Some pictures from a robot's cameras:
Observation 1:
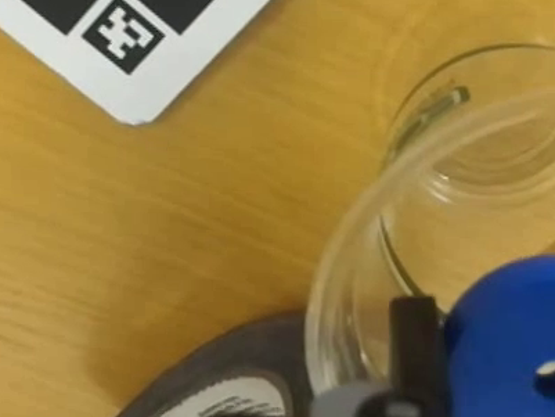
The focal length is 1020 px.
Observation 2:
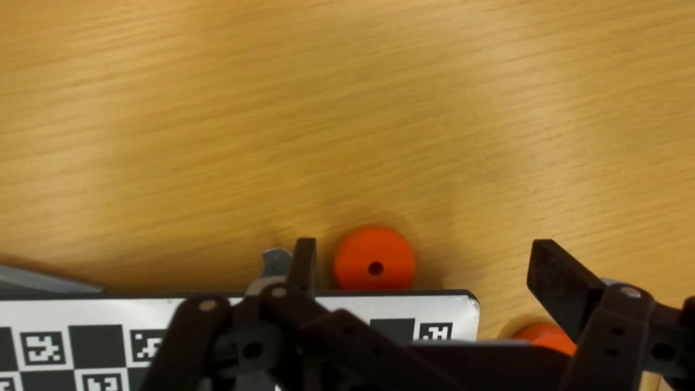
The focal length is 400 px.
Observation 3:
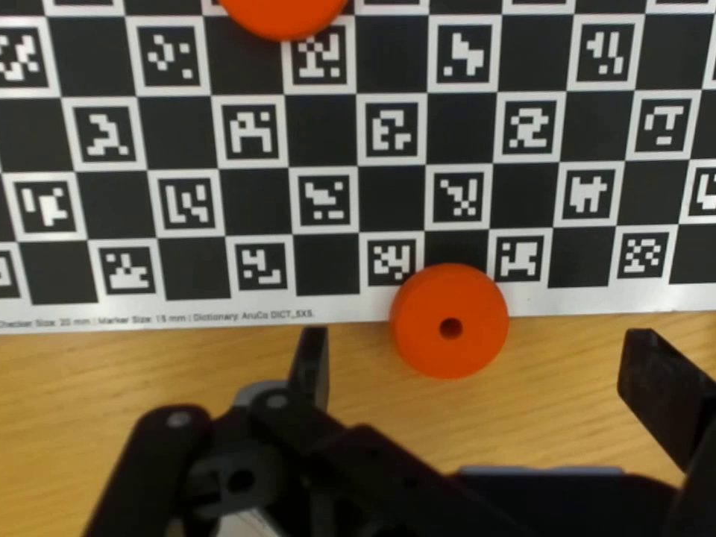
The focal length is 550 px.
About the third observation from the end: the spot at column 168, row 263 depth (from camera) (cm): 29.7
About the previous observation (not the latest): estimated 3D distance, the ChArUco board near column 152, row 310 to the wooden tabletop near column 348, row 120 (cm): 11.2
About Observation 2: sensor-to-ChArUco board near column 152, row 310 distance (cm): 15.8
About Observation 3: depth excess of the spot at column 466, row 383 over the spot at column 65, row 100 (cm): 3.9
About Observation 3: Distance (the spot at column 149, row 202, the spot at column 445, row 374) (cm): 10.3
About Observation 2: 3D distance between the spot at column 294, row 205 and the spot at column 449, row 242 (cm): 7.6
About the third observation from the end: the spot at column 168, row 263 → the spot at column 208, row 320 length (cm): 2.3
